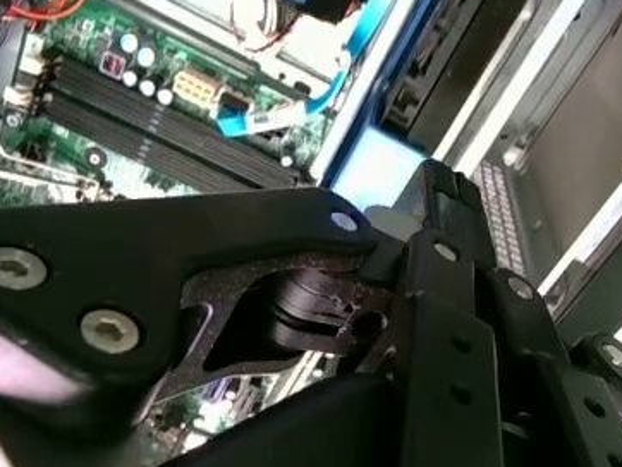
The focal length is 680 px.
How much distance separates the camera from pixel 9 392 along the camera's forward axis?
0.071 meters

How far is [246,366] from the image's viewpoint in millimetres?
112

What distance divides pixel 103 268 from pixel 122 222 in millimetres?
11

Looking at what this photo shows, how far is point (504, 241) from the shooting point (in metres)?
0.270

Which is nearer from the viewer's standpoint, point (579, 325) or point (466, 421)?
point (466, 421)

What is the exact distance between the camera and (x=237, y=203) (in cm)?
10.6

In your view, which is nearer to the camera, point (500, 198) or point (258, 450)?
point (258, 450)

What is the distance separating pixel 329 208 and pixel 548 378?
46mm

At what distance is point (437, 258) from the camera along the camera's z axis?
0.385ft

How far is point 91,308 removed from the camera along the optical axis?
7.6cm

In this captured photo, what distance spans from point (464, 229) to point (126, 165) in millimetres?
270

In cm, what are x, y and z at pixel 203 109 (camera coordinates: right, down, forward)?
(-5.2, -6.2, 34.9)

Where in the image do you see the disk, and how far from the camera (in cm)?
[444, 31], 18.2 cm

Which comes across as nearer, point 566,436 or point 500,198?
point 566,436

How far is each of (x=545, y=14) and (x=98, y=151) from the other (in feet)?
0.853

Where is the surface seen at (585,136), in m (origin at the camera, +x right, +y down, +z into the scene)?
(0.118, -0.042, 0.282)

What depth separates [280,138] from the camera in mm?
350

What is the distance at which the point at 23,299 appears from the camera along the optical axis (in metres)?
0.073
